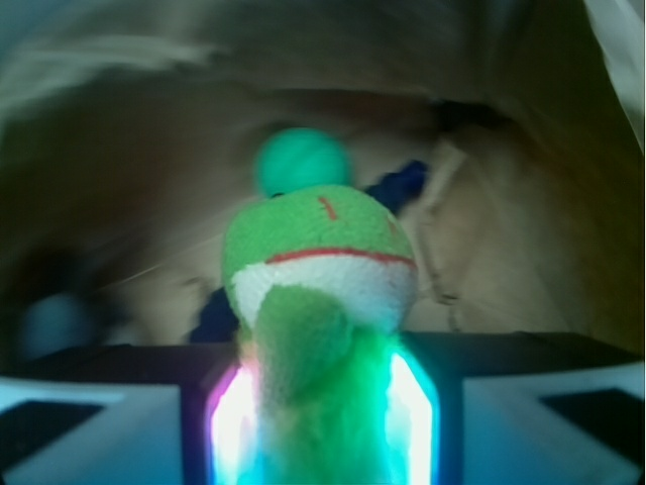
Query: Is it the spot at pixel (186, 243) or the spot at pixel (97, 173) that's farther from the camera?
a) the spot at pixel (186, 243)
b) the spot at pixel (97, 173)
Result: a
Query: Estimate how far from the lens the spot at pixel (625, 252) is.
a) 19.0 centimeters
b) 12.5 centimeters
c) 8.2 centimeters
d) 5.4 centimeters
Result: b
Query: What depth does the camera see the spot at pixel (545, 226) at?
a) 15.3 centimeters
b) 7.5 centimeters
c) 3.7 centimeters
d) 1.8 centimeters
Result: a
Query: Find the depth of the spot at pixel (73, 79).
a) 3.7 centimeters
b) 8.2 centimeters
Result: b
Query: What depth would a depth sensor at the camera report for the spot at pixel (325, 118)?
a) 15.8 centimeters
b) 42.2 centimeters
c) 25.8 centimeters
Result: a
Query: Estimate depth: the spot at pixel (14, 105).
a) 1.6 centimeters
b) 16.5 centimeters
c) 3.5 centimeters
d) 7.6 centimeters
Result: d
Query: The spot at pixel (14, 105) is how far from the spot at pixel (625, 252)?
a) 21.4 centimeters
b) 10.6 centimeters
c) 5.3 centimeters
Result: a
